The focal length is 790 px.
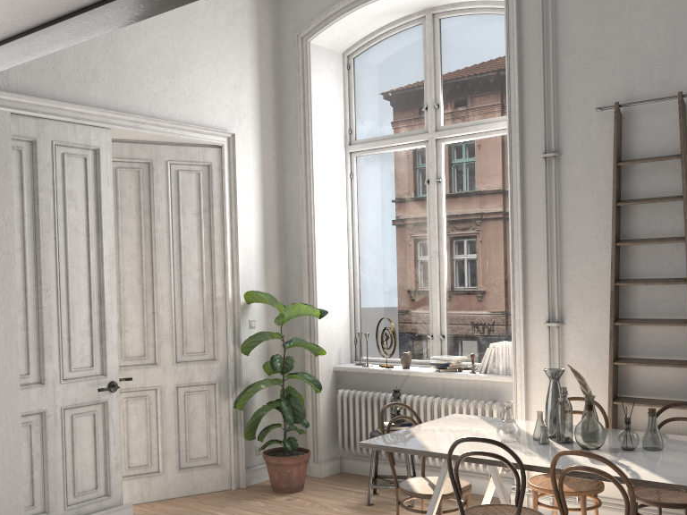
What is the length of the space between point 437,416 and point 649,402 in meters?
1.68

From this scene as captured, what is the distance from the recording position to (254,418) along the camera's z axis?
6377 millimetres

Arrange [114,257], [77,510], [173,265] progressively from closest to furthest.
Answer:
[77,510] < [114,257] < [173,265]

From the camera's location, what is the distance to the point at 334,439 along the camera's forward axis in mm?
6907

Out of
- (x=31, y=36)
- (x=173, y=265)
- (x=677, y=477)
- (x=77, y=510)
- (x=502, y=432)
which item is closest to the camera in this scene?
(x=31, y=36)

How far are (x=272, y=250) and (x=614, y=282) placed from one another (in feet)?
9.63

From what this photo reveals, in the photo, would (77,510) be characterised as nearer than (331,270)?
Yes

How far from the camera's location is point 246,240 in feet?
21.8

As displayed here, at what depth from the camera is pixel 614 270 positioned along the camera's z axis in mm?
5180

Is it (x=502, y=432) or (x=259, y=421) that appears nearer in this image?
(x=502, y=432)

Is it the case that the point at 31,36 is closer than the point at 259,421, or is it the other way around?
the point at 31,36

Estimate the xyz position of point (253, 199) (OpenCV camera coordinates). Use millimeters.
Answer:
(-764, -488, 6740)

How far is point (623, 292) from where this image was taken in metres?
5.25

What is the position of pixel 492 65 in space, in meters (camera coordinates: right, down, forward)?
(1.17, -1.51, 6.39)

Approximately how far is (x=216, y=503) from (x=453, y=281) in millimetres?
2604

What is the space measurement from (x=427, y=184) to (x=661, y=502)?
3258 mm

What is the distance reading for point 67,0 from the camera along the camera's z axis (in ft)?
6.92

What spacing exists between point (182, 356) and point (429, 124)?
2.78 metres

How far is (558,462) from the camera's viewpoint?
3870 millimetres

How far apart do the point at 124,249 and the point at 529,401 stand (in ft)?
10.6

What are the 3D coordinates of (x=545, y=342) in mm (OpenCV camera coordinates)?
(1404, 597, 5565)

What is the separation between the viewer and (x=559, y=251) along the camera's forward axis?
5512 mm

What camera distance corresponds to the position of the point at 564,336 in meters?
5.48
